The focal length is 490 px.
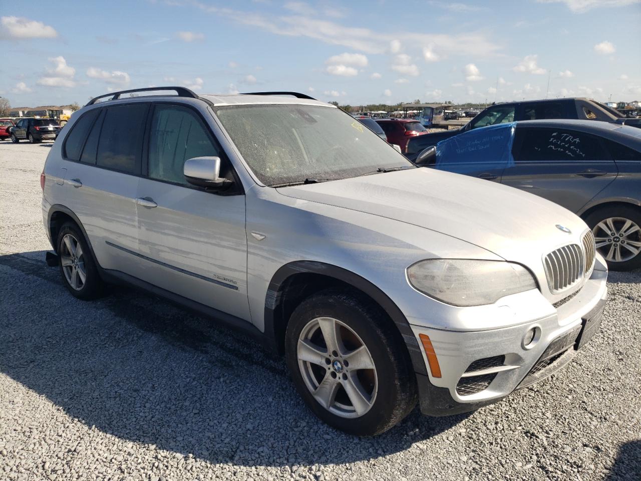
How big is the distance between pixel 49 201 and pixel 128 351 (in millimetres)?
1953

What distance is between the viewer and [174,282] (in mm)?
3516

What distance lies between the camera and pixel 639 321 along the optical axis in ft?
13.2

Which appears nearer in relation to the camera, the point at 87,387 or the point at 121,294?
the point at 87,387

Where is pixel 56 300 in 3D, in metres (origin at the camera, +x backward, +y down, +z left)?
(-4.75, 0.57, 2.54)

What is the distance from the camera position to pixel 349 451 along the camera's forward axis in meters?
2.58

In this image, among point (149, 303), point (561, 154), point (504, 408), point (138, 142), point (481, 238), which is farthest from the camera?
point (561, 154)

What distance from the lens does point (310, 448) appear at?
260cm

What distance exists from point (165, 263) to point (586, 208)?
4321 millimetres

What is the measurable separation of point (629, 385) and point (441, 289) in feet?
5.83

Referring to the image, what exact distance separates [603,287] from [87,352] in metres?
3.55

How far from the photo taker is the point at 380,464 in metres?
2.48

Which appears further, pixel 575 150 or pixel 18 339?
pixel 575 150

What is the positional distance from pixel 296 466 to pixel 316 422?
1.22ft

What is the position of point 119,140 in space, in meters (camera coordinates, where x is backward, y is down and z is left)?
(-4.01, -0.81, 1.63)

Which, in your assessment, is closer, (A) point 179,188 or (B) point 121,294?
(A) point 179,188

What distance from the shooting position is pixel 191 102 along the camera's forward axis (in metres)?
3.45

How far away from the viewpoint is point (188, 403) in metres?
3.03

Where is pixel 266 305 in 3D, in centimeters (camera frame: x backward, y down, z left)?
(-288, 38, 31)

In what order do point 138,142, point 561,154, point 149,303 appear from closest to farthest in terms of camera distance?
point 138,142
point 149,303
point 561,154

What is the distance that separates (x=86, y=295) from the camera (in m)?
4.61

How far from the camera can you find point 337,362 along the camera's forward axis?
263cm

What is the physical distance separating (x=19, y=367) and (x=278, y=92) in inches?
114
